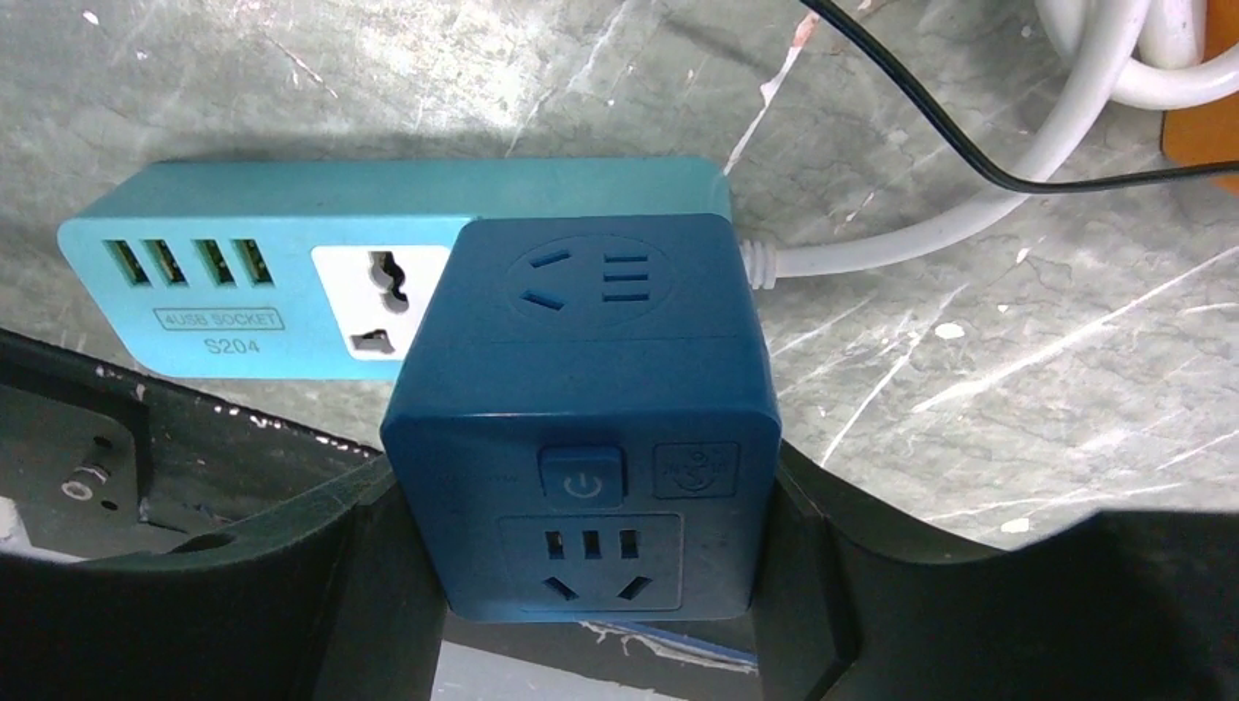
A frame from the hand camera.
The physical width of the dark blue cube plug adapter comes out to six centimetres.
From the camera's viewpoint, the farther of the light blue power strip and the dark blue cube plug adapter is the light blue power strip.
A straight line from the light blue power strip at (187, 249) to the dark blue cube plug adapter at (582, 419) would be twelve centimetres long.
